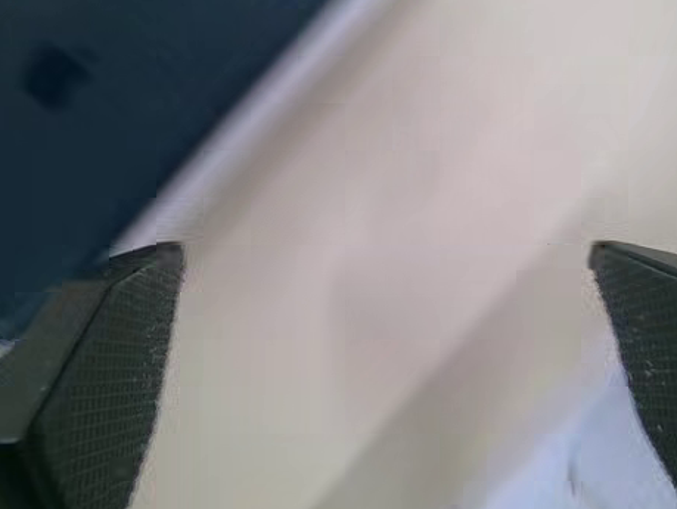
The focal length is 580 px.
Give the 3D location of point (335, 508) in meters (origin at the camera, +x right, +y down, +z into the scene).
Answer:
(-0.001, 0.062, 0.146)

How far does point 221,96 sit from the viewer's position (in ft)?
0.429

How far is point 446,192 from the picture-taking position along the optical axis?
0.499ft

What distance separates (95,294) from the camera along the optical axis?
2.84 inches

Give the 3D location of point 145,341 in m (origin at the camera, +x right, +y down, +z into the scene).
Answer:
(-0.027, 0.012, 0.083)

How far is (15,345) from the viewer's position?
6.6 centimetres

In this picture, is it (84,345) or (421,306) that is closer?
(84,345)

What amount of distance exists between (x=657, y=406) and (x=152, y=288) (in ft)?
0.248

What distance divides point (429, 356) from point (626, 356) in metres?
0.061

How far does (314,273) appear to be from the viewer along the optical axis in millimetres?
149

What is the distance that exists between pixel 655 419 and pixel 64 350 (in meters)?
0.079

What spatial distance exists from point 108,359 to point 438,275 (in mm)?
97

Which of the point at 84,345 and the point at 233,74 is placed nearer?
the point at 84,345

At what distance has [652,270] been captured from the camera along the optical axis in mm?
84

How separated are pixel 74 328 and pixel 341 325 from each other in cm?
8.9

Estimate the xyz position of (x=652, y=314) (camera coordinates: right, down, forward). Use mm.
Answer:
(46, 9, 85)

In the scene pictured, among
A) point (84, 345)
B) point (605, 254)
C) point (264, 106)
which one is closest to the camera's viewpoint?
point (84, 345)

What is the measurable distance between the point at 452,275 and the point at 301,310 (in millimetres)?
40

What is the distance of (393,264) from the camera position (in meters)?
0.151

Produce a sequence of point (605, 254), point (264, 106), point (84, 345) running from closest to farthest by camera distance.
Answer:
point (84, 345) < point (605, 254) < point (264, 106)

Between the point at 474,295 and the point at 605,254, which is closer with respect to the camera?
the point at 605,254

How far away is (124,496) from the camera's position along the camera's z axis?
2.97 inches

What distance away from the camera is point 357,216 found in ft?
0.495
